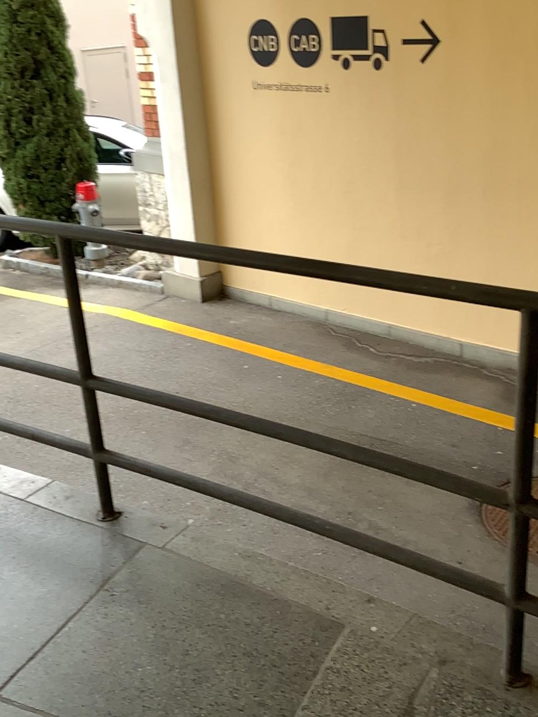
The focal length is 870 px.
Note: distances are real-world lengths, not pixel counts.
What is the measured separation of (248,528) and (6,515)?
2.89 feet

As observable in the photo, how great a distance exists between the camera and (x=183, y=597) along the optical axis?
2343 mm

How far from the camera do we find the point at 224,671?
6.80ft

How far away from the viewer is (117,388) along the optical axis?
2.47 metres

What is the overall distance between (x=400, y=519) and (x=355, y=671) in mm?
2226

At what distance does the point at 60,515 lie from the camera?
2765 millimetres

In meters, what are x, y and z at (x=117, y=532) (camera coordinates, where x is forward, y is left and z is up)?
(2.67, 0.46, -0.53)

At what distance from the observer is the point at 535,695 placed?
1.92 meters

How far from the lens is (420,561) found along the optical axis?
6.38 ft

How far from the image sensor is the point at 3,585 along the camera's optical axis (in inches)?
96.1

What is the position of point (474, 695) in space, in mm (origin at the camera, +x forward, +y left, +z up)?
(1937, -460, -757)

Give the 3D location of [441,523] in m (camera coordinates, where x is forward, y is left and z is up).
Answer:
(4.18, -0.83, -0.80)

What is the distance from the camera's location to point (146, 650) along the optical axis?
215 centimetres

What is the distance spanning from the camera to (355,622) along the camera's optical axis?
2.20 metres
